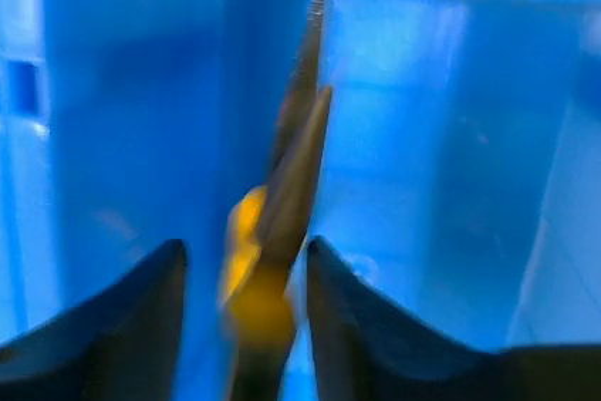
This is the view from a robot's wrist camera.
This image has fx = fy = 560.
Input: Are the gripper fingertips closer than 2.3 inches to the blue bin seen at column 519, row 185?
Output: No
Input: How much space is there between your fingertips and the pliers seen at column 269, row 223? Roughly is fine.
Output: It's 1 centimeter.
